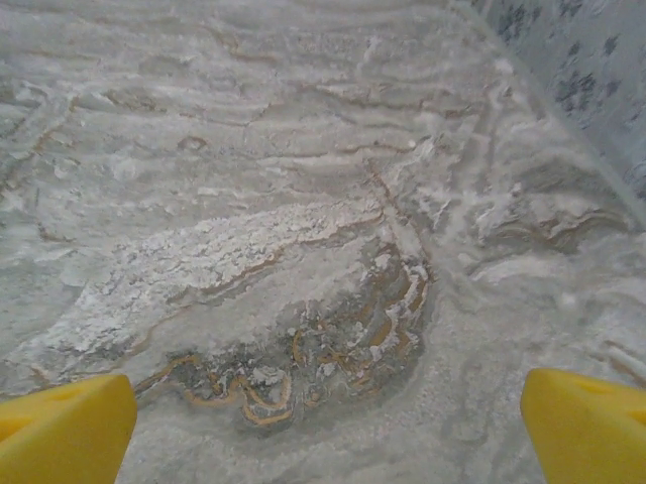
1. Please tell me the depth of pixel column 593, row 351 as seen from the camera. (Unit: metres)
0.166 m.
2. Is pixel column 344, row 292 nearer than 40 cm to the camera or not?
Yes.
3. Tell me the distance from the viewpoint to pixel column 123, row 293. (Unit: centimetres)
16.1 cm.
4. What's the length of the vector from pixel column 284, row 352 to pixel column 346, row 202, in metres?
0.083 m.
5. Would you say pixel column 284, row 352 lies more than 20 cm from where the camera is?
No.
